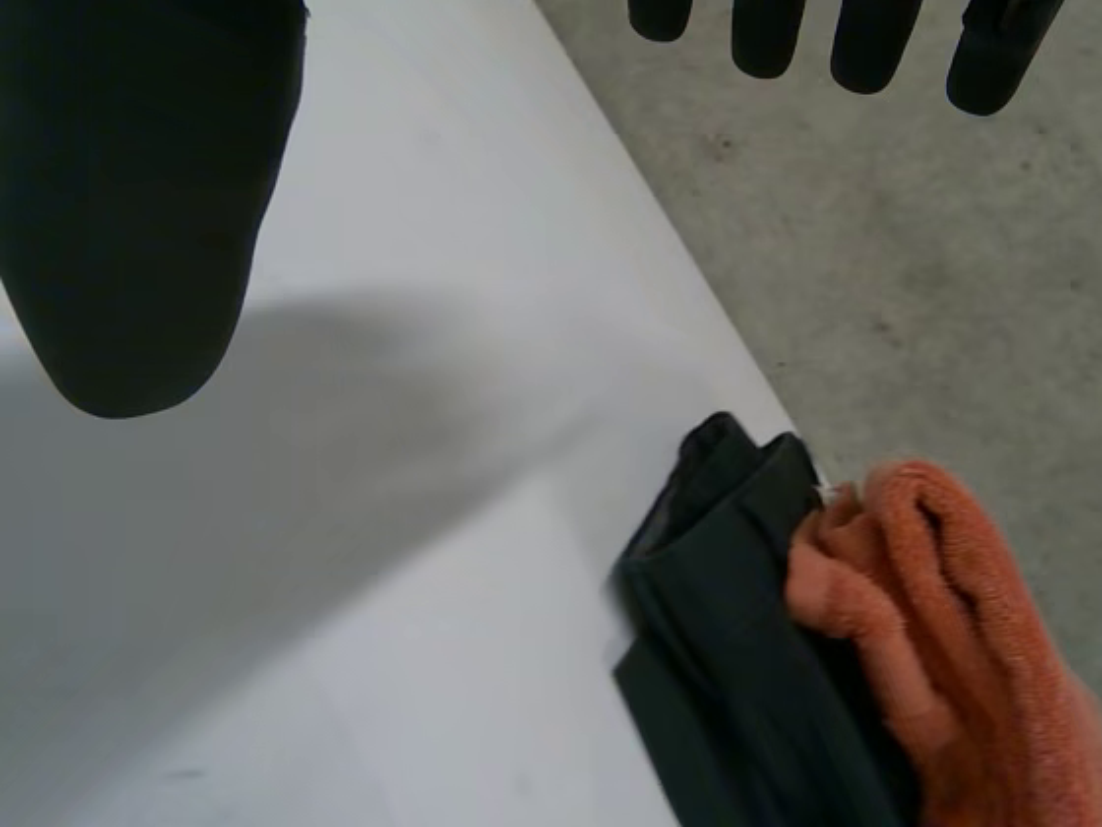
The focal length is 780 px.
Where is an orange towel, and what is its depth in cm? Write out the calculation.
Location: (963, 650)
Endpoints: (884, 717), (1040, 621)
Size in pixels = √((1040 - 884)² + (717 - 621)²) = 183 px
Physical size ≈ 6.3 cm
Depth = focal length × physical size / size in pixels = 780 × 6.3 / 183 = 26.9 cm
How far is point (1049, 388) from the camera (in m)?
0.611
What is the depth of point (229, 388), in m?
0.198
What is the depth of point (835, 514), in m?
0.325
